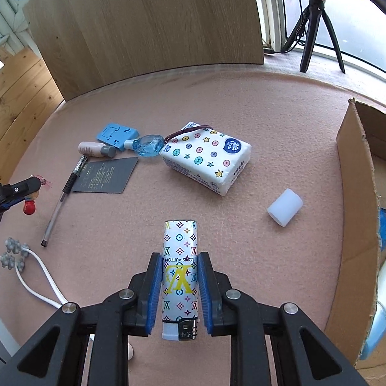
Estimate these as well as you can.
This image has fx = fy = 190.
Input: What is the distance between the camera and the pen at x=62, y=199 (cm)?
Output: Approx. 22.2 cm.
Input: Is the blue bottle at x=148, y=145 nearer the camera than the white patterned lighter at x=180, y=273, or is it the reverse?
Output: The white patterned lighter.
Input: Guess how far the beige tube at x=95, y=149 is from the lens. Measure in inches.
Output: Approx. 9.2 in.
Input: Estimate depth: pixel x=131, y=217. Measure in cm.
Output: Approx. 18.9 cm.
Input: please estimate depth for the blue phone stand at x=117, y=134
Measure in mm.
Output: Approx. 253 mm.
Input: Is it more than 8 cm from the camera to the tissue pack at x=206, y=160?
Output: Yes.
